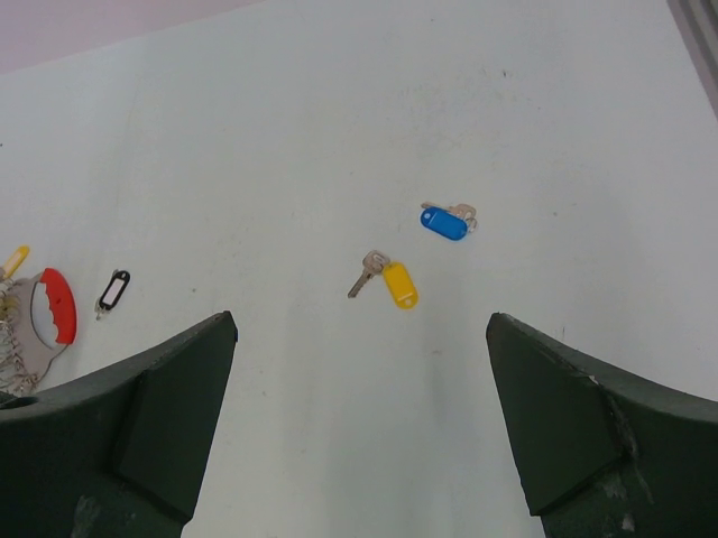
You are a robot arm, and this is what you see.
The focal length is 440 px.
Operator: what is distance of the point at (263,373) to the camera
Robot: Measured from the camera, the point at (263,373) is 41.3 cm away.
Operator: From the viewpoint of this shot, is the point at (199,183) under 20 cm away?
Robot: no
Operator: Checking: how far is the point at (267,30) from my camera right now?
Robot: The distance between the lens and the point at (267,30) is 60.2 cm.
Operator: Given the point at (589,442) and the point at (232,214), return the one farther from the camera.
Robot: As for the point at (589,442) and the point at (232,214), the farther away is the point at (232,214).
